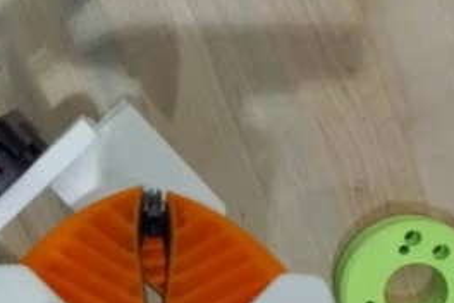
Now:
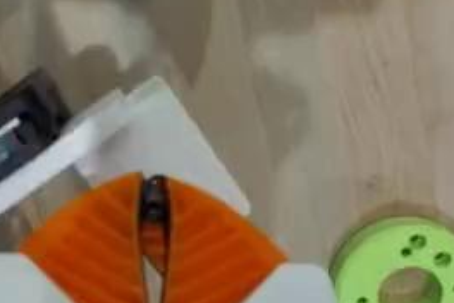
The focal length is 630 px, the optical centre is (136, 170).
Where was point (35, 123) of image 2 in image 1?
[9, 152]
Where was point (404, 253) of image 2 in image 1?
[403, 251]
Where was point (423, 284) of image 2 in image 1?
[428, 280]
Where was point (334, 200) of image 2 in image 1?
[325, 210]
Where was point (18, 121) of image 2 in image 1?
out of view
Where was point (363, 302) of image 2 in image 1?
out of view
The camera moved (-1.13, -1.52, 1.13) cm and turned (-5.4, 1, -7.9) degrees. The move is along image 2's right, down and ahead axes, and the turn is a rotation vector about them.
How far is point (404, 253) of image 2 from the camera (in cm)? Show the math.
Same point in image 1: (403, 251)
Lens distortion: small
Without the rotation = (403, 251) rotated by (5.4, -1, 7.9) degrees = (378, 225)
Parallax in y = 225 - 253 = -28 px
Pixels from centre = 225 - 170 = 55 px
Depth = (focal length * move down - pixels from centre * move ahead) / parallax = (630 * (-1.52) - 55 * 1.13) / (-28) = (-957.6 - 62.15) / (-28) = -1019.75 / (-28) = 36.4 cm
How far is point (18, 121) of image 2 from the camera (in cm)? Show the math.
Same point in image 1: out of view, so can't triangulate
Depth: about 18.7 cm
